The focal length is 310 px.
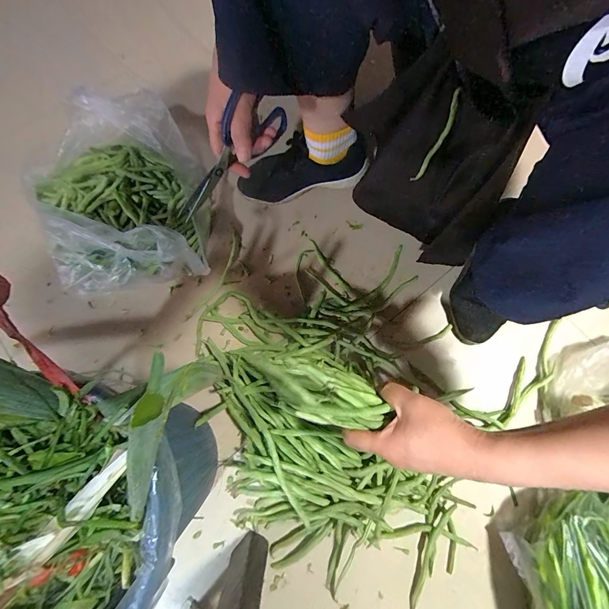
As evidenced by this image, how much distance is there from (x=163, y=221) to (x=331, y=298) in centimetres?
31.8

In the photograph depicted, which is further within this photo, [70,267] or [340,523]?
[70,267]

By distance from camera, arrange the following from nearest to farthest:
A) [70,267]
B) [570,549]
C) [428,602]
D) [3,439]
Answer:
[3,439] < [570,549] < [428,602] < [70,267]

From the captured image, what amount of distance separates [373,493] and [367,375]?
0.551 ft

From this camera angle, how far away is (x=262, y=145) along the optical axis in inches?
14.97

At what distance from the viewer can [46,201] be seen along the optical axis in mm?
494

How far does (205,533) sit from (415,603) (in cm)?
30.7

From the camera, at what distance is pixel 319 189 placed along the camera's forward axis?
1.967 feet

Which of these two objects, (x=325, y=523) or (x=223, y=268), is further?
(x=223, y=268)

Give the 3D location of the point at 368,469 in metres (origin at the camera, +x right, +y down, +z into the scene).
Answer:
(0.088, 0.224, 0.422)

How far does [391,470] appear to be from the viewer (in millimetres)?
417

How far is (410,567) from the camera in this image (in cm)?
44.1

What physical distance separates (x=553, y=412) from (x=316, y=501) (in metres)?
0.391

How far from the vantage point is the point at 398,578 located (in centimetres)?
43.9

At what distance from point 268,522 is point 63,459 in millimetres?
315

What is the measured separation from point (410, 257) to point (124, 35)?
1.199 meters

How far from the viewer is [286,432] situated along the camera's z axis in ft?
1.413

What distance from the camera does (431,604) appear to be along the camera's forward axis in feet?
1.401

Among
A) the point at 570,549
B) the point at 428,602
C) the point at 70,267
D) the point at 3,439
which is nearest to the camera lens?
the point at 3,439

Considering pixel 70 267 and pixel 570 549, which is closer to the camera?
pixel 570 549

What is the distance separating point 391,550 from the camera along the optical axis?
0.449 m

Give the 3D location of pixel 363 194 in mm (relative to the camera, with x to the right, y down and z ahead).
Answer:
(111, -206, 580)

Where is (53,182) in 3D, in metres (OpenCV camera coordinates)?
(-0.396, -0.193, 0.490)
